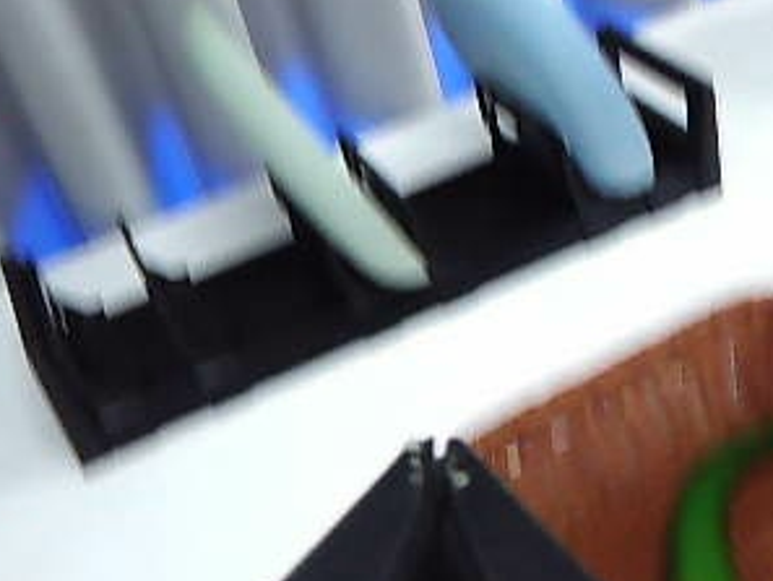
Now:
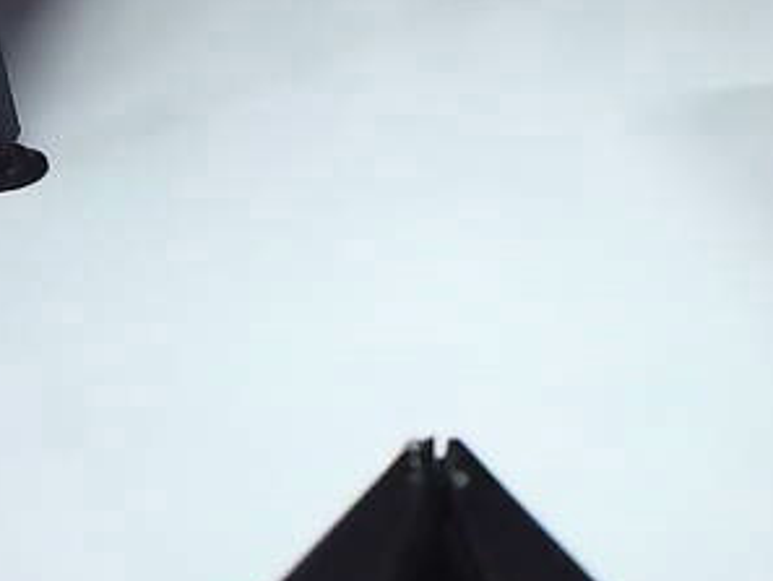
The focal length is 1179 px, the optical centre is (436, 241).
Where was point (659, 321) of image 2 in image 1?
out of view
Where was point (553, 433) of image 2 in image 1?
out of view
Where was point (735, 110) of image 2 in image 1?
hidden
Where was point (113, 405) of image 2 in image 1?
out of view
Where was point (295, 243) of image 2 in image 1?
out of view
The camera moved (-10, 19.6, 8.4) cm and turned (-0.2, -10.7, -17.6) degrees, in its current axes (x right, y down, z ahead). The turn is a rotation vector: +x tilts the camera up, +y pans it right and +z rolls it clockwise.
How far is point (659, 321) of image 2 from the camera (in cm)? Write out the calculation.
Same point in image 1: out of view, so can't triangulate
Depth by eye ≈ 33.5 cm
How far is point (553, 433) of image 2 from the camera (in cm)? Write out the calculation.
Same point in image 1: out of view, so can't triangulate
Depth by eye ≈ 29.6 cm
